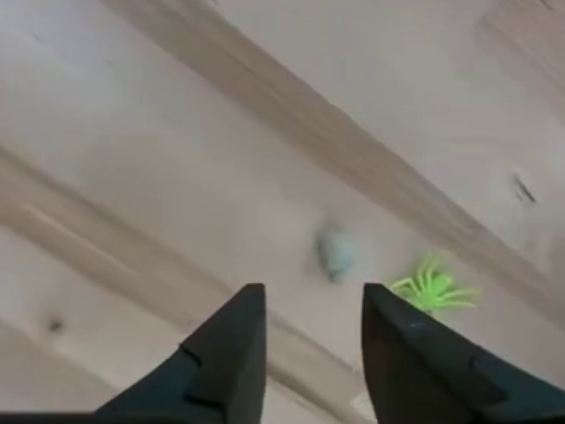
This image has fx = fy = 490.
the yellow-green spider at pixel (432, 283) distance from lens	0.180 meters
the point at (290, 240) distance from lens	0.173 meters
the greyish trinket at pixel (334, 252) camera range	0.176 meters
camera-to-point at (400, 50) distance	0.161 meters
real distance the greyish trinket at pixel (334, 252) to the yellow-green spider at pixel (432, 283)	0.039 meters
